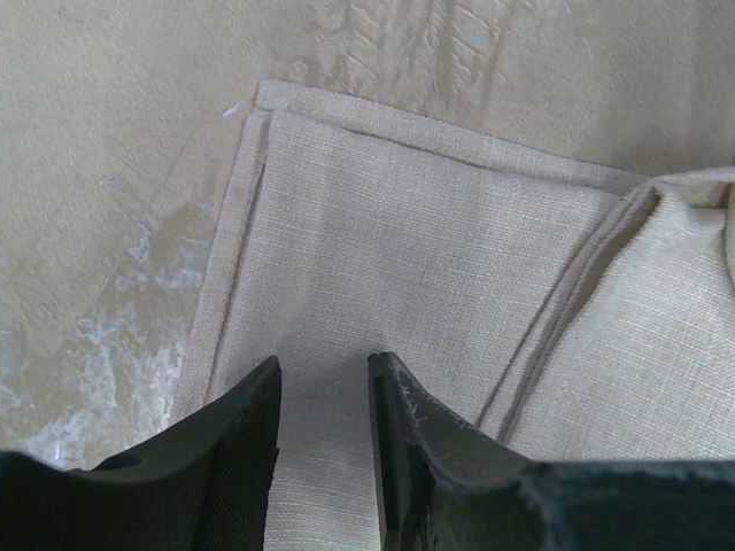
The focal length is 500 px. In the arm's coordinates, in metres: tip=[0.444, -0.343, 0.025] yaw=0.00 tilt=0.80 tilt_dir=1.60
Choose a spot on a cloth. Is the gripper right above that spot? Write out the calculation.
Cloth: pixel (572, 289)
Spot straight below the gripper: (334, 360)
Offset right in the picture ≈ 0.072 m
Offset up in the picture ≈ 0.023 m
Picture right, in the arm's axes = (cos(yaw), sin(yaw)) = (cos(0.00), sin(0.00)) = (1.000, 0.000)
Picture up, in the arm's axes = (-sin(yaw), cos(yaw)) = (0.000, 1.000)
Move = offset right × picture right + offset up × picture up = 0.072 × (1.000, 0.000) + 0.023 × (0.000, 1.000) = (0.072, 0.023) m
Target = tip + move = (0.444, -0.343) + (0.072, 0.023) = (0.516, -0.320) m
Length of the move = √(0.072² + 0.023²) = 0.076 m
Lined up (within 0.02 m)? 0.076 ≥ 0.02, so no
